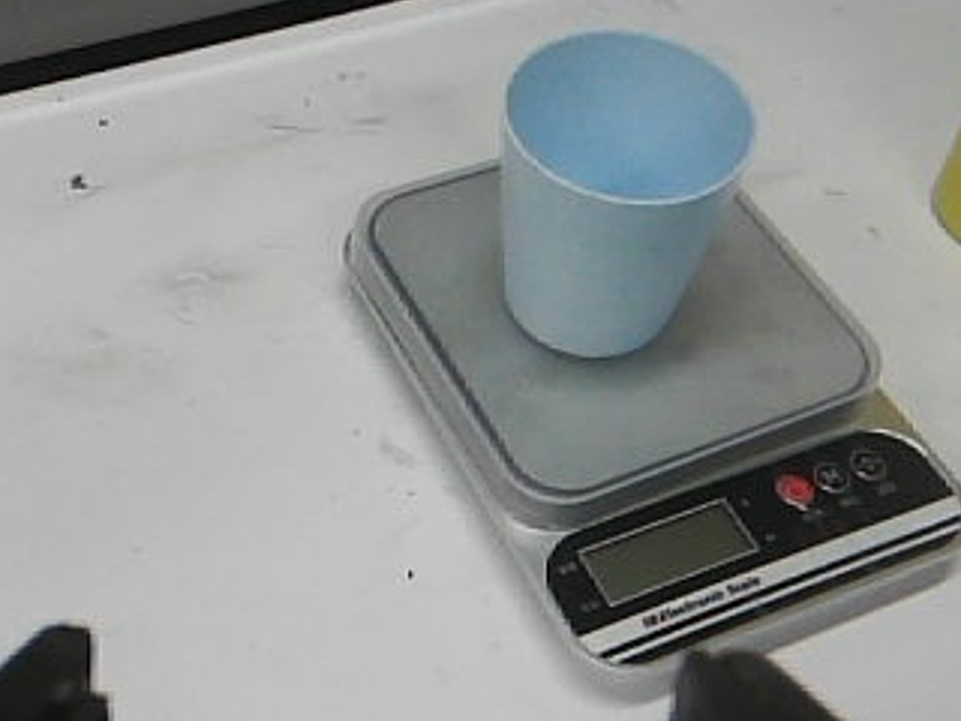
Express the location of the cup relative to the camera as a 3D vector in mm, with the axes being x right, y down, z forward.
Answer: (67, -86, 469)
